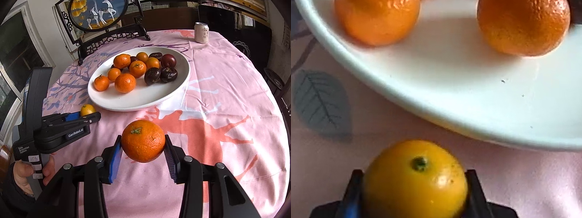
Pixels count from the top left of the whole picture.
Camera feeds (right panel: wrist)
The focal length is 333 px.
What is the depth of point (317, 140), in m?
0.140
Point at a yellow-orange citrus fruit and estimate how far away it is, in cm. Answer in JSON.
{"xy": [415, 191], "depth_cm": 9.4}
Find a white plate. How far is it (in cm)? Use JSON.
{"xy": [526, 108], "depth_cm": 14.9}
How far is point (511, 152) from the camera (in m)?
0.143
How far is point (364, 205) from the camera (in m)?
0.105
